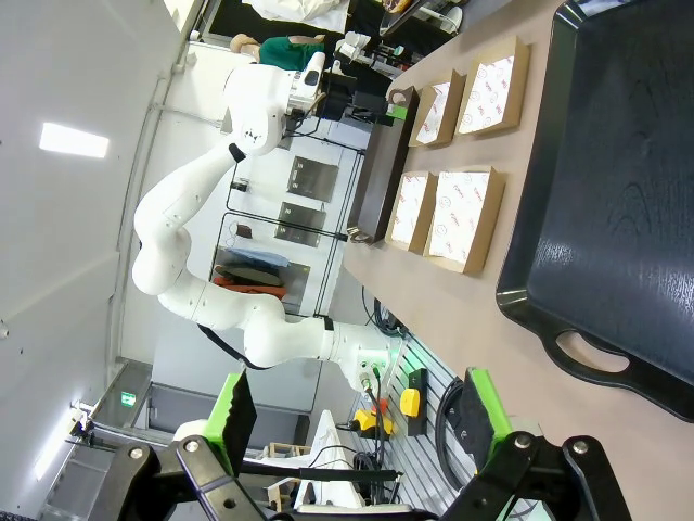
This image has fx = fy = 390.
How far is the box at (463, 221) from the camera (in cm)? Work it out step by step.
Real size: about 14.7 cm
Opposite edges: (454, 271), (474, 167)
Size in pixels = sqrt((474 - 454)^2 + (271 - 167)^2) = 106 px
Depth = focal length * real size / size in pixels = 390 * 14.7 / 106 = 54.1 cm
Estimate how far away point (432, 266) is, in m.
0.62
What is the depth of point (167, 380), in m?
4.36
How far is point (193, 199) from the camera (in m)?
0.70
